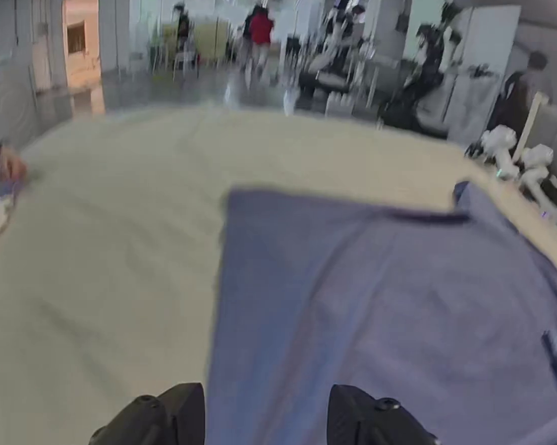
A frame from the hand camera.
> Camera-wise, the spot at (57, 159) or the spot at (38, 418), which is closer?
spot at (38, 418)
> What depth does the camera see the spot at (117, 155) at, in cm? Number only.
57.6
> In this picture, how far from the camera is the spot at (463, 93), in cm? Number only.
269.2
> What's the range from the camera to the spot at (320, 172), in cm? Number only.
57.7
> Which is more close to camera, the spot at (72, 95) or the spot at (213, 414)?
spot at (213, 414)
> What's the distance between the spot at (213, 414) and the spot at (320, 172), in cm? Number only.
48.4
